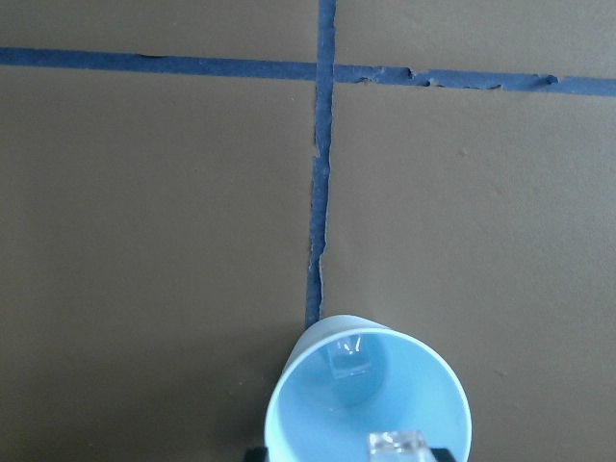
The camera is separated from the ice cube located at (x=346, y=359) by 9.5 inches.
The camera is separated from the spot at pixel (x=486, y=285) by 9.8 inches.
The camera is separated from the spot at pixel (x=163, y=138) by 9.6 inches.
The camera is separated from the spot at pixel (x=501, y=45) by 9.8 inches.
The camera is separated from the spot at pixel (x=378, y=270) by 9.7 inches.
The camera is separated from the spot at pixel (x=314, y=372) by 9.5 inches.
